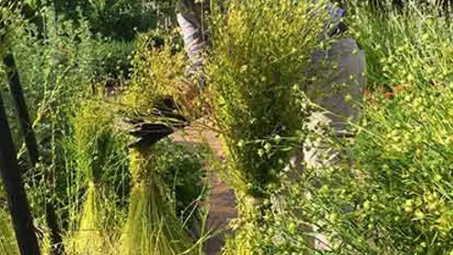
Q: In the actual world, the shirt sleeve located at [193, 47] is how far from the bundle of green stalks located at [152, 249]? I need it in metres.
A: 0.58 m
